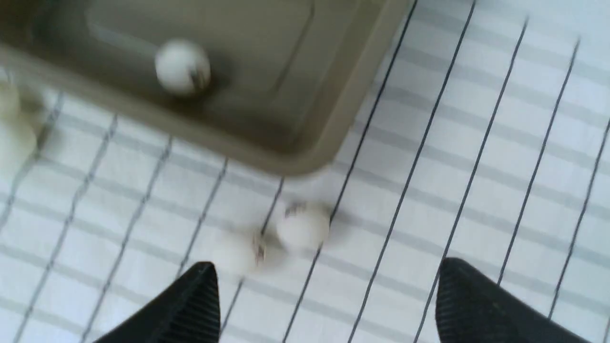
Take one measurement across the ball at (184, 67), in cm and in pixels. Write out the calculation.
True size: about 4.1 cm
Endpoints: (155, 71), (209, 64)
Size in the image = sqrt((209 - 155)^2 + (71 - 64)^2) = 54 px
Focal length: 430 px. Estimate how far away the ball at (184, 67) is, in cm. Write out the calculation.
Distance from the camera = focal length * true size / size in the image = 430 * 4.1 / 54 = 32.6 cm
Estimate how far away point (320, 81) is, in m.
0.367
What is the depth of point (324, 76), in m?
0.367
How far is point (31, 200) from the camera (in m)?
0.340
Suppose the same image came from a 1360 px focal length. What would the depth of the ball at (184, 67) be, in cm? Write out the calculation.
Distance from the camera = focal length * true size / size in the image = 1360 * 4.1 / 54 = 103.3 cm
